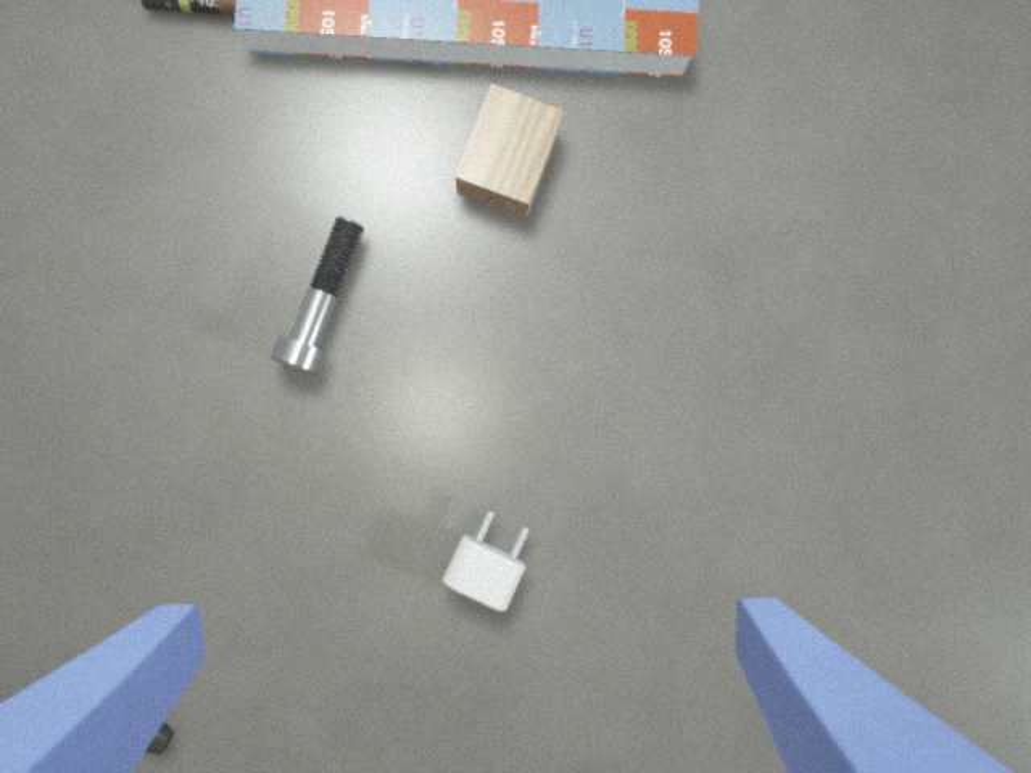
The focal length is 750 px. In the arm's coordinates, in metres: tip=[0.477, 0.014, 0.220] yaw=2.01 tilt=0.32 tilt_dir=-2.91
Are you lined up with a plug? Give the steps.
Plug: pixel (485, 569)
Spot straight below the gripper: (474, 511)
Error right in the picture ≈ 0.005 m
Error up in the picture ≈ -0.025 m
Picture right, in the arm's axes = (cos(yaw), sin(yaw)) = (cos(2.01), sin(2.01)) = (-0.425, 0.905)
Picture up, in the arm's axes = (-sin(yaw), cos(yaw)) = (-0.905, -0.425)
Move = error right * picture right + error up * picture up = 0.005 * (-0.425, 0.905) + (-0.025) * (-0.905, -0.425) = (0.021, 0.015) m
Goal = tip + move = (0.477, 0.014) + (0.021, 0.015) = (0.498, 0.029) m
Length of the move = sqrt(0.021^2 + 0.015^2) = 0.026 m
Lined up (within 0.02 m)? 0.026 >= 0.02, so no
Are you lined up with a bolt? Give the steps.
Bolt: pixel (319, 301)
Spot straight below the gripper: (474, 511)
Error right in the picture ≈ -0.075 m
Error up in the picture ≈ 0.106 m
Picture right, in the arm's axes = (cos(yaw), sin(yaw)) = (cos(2.01), sin(2.01)) = (-0.425, 0.905)
Picture up, in the arm's axes = (-sin(yaw), cos(yaw)) = (-0.905, -0.425)
Move = error right * picture right + error up * picture up = -0.075 * (-0.425, 0.905) + 0.106 * (-0.905, -0.425) = (-0.064, -0.113) m
Goal = tip + move = (0.477, 0.014) + (-0.064, -0.113) = (0.413, -0.099) m
Length of the move = sqrt((-0.064)^2 + (-0.113)^2) = 0.130 m
Lined up (within 0.02 m)? 0.130 >= 0.02, so no
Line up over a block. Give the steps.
Block: pixel (508, 152)
Spot straight below the gripper: (474, 511)
Error right in the picture ≈ 0.020 m
Error up in the picture ≈ 0.181 m
Picture right, in the arm's axes = (cos(yaw), sin(yaw)) = (cos(2.01), sin(2.01)) = (-0.425, 0.905)
Picture up, in the arm's axes = (-sin(yaw), cos(yaw)) = (-0.905, -0.425)
Move = error right * picture right + error up * picture up = 0.020 * (-0.425, 0.905) + 0.181 * (-0.905, -0.425) = (-0.172, -0.059) m
Goal = tip + move = (0.477, 0.014) + (-0.172, -0.059) = (0.305, -0.045) m
Length of the move = sqrt((-0.172)^2 + (-0.059)^2) = 0.182 m
Lined up before moving (within 0.02 m)? 0.182 >= 0.02, so no
